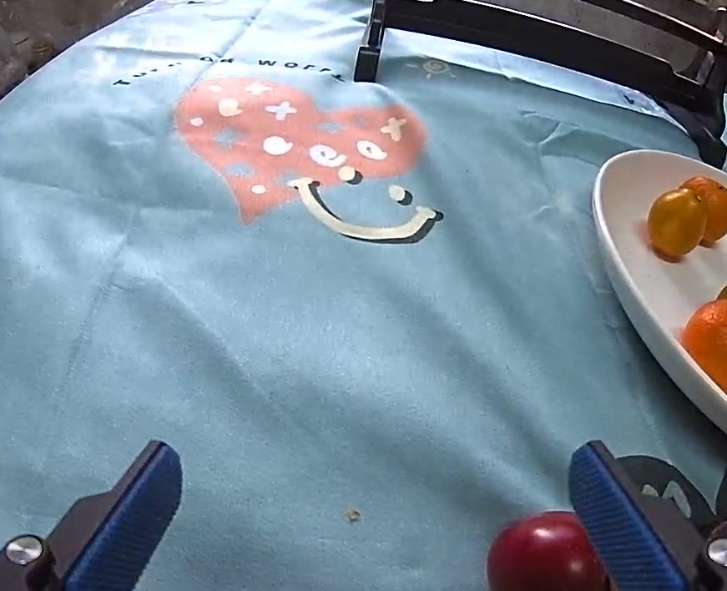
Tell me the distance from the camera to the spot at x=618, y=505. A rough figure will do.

0.09 m

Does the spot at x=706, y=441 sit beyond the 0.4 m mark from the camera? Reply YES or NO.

NO

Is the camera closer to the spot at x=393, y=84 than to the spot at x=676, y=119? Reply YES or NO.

YES

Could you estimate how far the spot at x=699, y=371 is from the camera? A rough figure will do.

0.17 m

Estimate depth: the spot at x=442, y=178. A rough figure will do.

0.29 m

